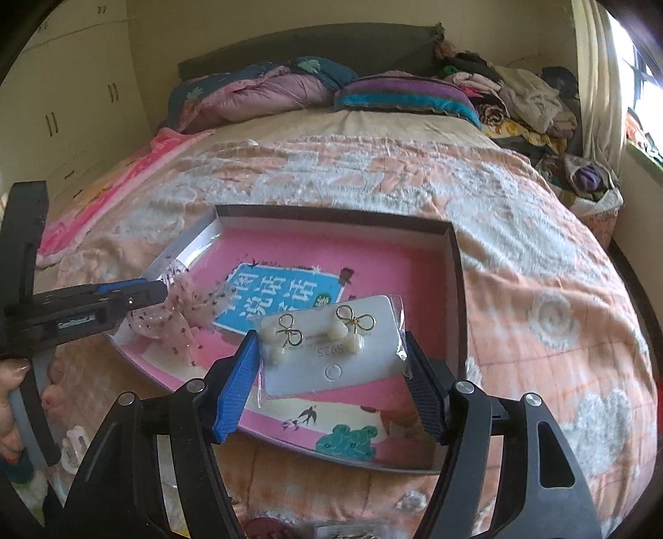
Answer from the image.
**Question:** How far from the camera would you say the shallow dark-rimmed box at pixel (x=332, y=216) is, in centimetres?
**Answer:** 28.0 cm

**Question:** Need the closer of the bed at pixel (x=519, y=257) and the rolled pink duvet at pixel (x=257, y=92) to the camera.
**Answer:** the bed

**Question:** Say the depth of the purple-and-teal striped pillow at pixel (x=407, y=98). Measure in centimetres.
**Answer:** 82.5 cm

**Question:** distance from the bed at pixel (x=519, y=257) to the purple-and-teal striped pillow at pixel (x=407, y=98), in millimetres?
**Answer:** 907 mm

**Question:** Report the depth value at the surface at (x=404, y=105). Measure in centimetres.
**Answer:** 84.2 cm

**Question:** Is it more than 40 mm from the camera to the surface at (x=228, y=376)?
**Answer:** yep

